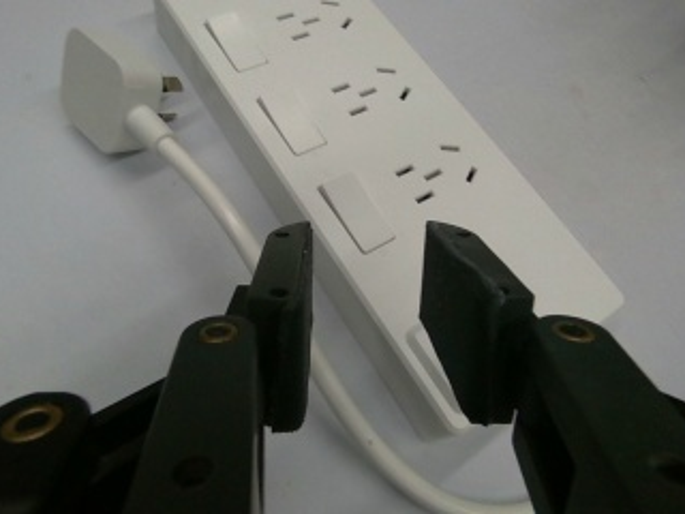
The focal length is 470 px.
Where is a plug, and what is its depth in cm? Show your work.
Location: (114, 82)
Edge pixels: (102, 151), (128, 45)
Apparent size = sqrt((128 - 102)^2 + (151 - 45)^2) = 109 px
Physical size: about 3.8 cm
Depth = focal length * physical size / apparent size = 470 * 3.8 / 109 = 16.4 cm
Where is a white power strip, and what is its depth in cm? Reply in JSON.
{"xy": [371, 159], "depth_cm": 17.1}
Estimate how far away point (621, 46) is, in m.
0.272
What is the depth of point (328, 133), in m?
0.172
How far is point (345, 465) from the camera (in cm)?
14.9
